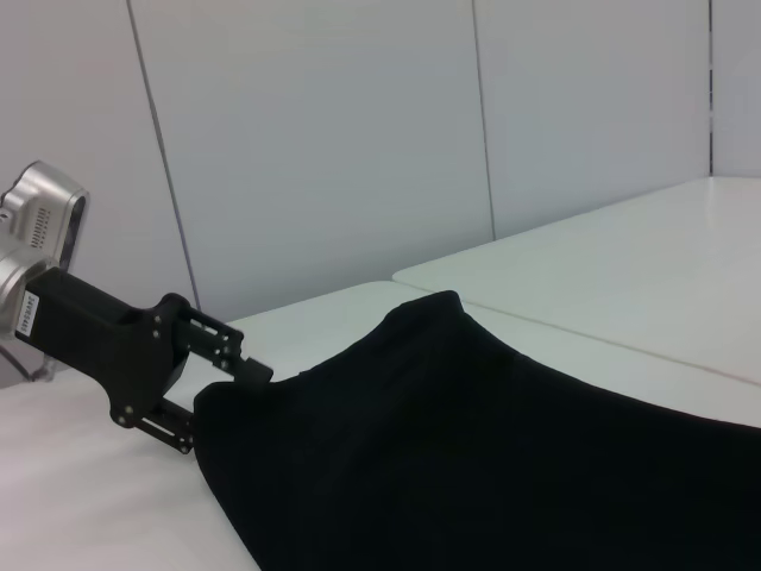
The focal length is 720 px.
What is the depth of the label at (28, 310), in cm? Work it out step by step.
Physical span: about 2.5 cm
Edge pixels: (23, 334), (32, 294)
Span in the image = sqrt((32 - 23)^2 + (334 - 294)^2) = 41 px
Distance = focal length * physical span / span in the image = 720 * 2.5 / 41 = 43.9 cm
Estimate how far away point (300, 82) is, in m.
0.760
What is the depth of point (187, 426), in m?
0.457
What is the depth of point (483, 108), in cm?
86.6
